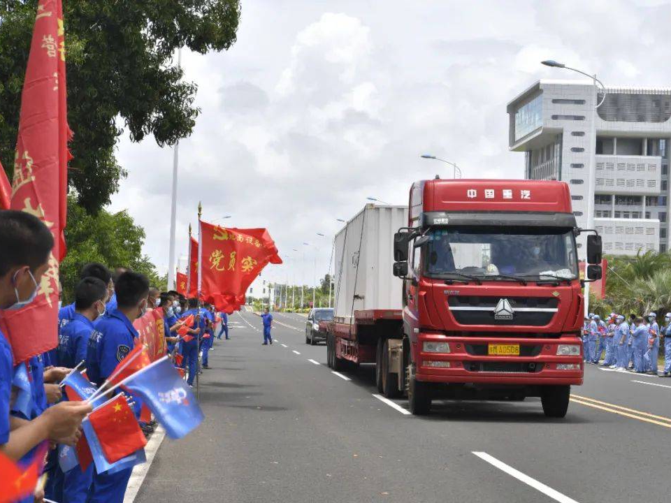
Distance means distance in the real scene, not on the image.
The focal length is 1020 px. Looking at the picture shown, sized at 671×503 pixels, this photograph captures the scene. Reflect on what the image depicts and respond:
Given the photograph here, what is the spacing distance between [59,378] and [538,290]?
978 centimetres

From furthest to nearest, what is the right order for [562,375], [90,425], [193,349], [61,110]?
[193,349], [562,375], [61,110], [90,425]

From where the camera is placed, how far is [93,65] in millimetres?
15805

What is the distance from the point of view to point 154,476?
30.5ft

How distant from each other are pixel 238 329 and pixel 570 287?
60.1 m

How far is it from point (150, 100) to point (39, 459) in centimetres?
1418

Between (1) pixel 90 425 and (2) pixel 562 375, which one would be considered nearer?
(1) pixel 90 425

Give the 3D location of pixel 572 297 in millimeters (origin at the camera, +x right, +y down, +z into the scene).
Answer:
(3215, 622, 13882)

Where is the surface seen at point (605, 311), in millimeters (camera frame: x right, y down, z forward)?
(14397, 3185, 54418)

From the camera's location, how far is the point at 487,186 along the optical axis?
47.6 ft

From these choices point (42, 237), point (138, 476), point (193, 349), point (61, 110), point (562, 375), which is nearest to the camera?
point (42, 237)

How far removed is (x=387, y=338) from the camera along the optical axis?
18.2m

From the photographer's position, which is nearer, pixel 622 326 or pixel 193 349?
pixel 193 349

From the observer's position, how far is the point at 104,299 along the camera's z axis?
7.01m

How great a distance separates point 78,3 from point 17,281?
13.2 metres

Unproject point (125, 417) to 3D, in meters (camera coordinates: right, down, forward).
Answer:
(-0.86, 0.68, 4.19)

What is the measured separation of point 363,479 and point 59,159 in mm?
4527

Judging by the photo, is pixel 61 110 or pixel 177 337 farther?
pixel 177 337

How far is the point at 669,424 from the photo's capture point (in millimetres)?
14086

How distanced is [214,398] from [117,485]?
12.1 m

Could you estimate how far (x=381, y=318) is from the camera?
17555mm

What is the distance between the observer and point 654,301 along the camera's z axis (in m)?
43.5

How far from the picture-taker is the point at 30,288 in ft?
10.8
